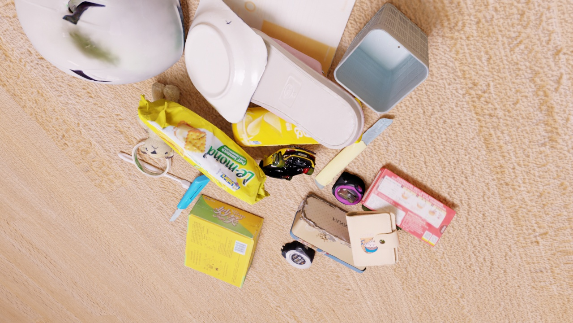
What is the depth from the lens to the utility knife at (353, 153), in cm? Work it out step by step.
Edge pixels: (316, 185), (385, 117)
Real size across the line of sight: about 17.0 cm
Apparent size = sqrt((385 - 316)^2 + (185 - 117)^2) = 97 px
Focal length: about 410 px
Distance from the camera = focal length * real size / apparent size = 410 * 17.0 / 97 = 71.9 cm
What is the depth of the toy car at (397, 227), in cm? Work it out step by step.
Edge pixels: (361, 206), (401, 229)
Real size across the line of sight: about 8.6 cm
Apparent size = sqrt((401 - 361)^2 + (229 - 206)^2) = 46 px
Distance from the camera = focal length * real size / apparent size = 410 * 8.6 / 46 = 76.7 cm
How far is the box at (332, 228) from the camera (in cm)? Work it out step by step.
Edge pixels: (290, 229), (365, 269)
Real size across the line of sight: about 16.8 cm
Apparent size = sqrt((365 - 290)^2 + (269 - 229)^2) = 85 px
Distance from the camera = focal length * real size / apparent size = 410 * 16.8 / 85 = 81.0 cm
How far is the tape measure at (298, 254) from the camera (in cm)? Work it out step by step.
Edge pixels: (282, 246), (312, 262)
Real size across the line of sight: about 7.6 cm
Apparent size = sqrt((312 - 282)^2 + (262 - 246)^2) = 34 px
Distance from the camera = focal length * real size / apparent size = 410 * 7.6 / 34 = 91.6 cm
